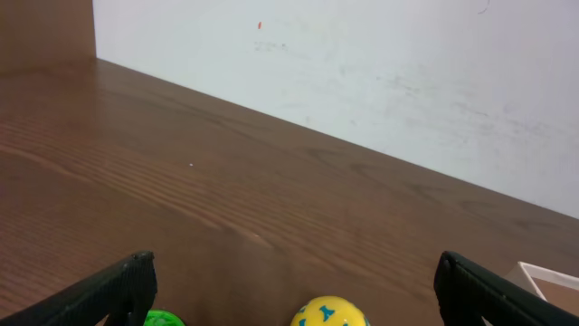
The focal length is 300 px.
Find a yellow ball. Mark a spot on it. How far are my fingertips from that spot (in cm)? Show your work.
Where the fingertips would meet: pixel (288, 267), depth ≈ 9.5 cm
Yellow ball: pixel (328, 311), depth ≈ 20.4 cm
Ahead = object depth - fingertip depth = 20.4 - 9.5 = 10.9 cm
Right of the fingertips ≈ 2.7 cm
Down from the fingertips ≈ 7.0 cm
Total distance = sqrt(ahead^2 + right^2 + down^2) = sqrt(10.9^2 + 2.7^2 + 7.0^2) = 13.2 cm
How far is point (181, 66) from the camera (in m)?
0.61
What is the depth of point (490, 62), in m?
0.50
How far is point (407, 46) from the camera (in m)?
0.51
